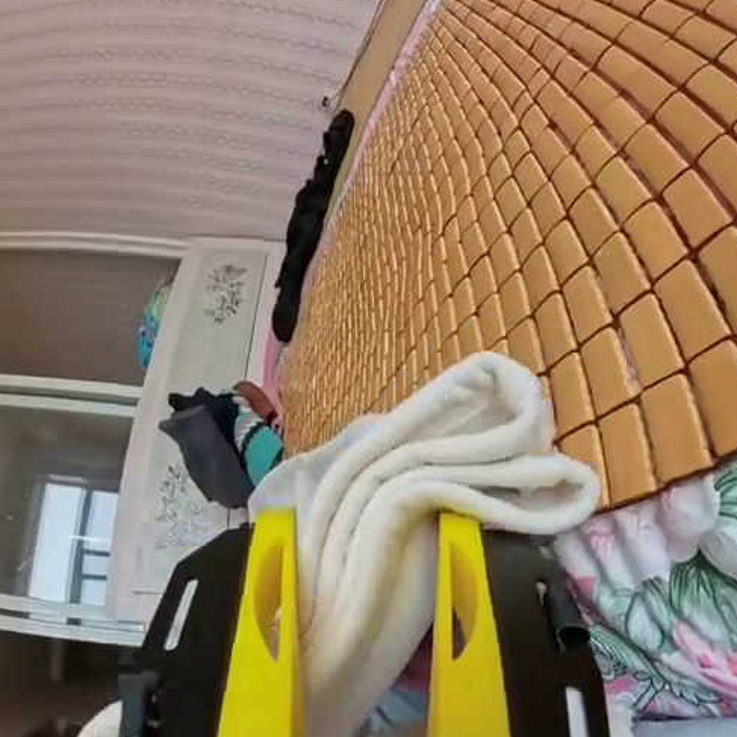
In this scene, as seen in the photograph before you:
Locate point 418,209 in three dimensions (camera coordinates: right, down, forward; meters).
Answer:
(0.061, -0.202, 0.534)

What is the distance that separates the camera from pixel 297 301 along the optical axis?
154.3cm

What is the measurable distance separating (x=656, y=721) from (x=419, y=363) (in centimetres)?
35.4

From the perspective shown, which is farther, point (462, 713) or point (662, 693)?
point (662, 693)

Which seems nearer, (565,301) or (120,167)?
(565,301)

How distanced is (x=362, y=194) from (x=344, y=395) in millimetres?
452

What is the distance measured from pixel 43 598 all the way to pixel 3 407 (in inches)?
40.23

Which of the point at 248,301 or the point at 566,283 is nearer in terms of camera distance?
the point at 566,283

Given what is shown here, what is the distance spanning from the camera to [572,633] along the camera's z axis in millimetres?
66

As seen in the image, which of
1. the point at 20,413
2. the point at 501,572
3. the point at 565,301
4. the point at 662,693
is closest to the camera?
the point at 501,572

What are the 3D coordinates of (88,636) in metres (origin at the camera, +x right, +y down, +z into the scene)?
(-1.246, 1.052, 1.329)

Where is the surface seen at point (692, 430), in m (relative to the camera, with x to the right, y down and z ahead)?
(0.131, 0.015, 0.143)

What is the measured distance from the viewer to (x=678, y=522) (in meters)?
0.136

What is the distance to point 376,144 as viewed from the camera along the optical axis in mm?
869

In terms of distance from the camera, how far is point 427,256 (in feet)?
1.524

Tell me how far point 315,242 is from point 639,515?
4.462 ft

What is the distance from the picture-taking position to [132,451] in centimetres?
164.9

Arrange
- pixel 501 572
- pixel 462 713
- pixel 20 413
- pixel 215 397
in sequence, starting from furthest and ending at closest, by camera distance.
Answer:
pixel 20 413 → pixel 215 397 → pixel 501 572 → pixel 462 713

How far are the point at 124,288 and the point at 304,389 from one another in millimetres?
1983

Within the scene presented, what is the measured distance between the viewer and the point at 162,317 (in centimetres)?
217.7

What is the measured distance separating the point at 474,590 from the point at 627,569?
0.417 ft

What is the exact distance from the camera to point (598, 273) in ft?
0.724

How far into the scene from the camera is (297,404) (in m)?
1.096
